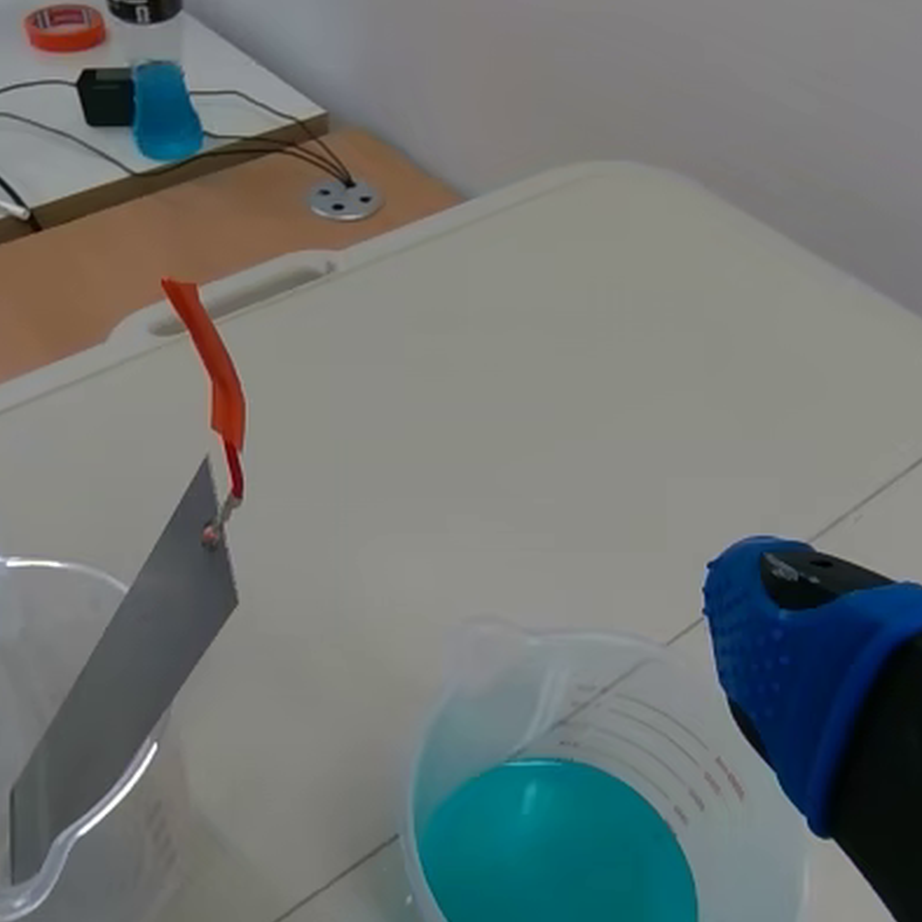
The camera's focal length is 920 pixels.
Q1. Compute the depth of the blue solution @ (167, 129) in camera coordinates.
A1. Looks like 905 mm.

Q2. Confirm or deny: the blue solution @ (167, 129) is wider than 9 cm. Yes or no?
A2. no

